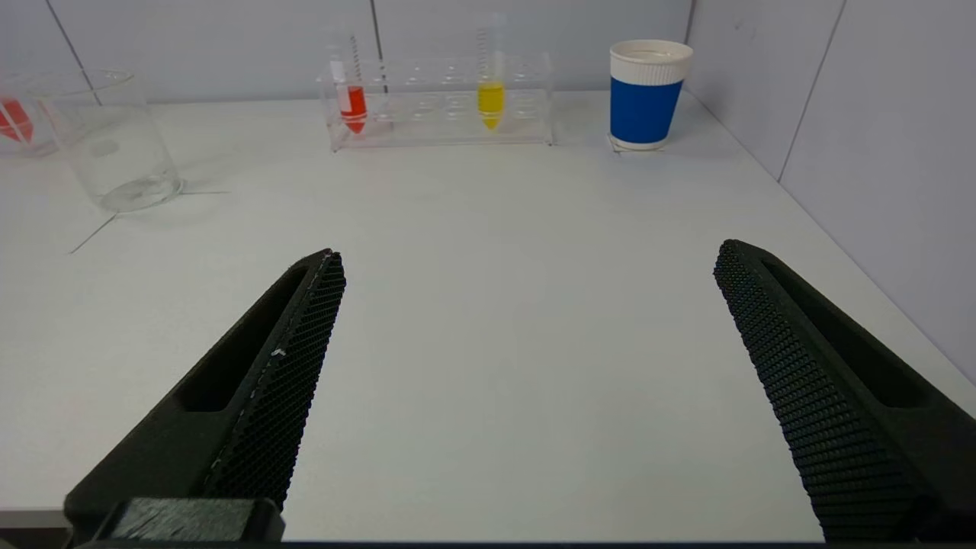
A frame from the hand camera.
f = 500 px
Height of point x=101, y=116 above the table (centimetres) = 8.4
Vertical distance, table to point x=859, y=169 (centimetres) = 5.4
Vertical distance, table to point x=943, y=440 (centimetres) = 15.3
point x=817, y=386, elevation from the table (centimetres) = 14.7
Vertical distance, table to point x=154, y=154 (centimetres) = 4.0
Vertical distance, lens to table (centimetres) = 21.4
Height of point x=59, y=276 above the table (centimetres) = 0.0
